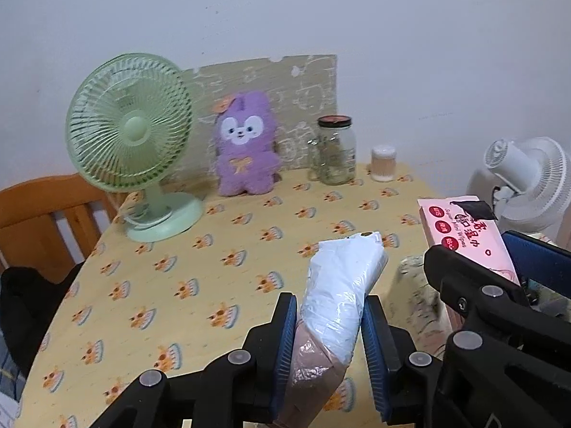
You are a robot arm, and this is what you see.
To put the green desk fan where the white plastic-wrapped soft pack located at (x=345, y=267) is, should it go right or left in the photo?
Answer: right
Would carrying the purple plush bunny to the white plastic-wrapped soft pack move it farther from the camera or closer to the camera?
Answer: closer
With the green desk fan as the destination, does the white plastic-wrapped soft pack travel closer to the camera or farther from the camera?
Answer: farther
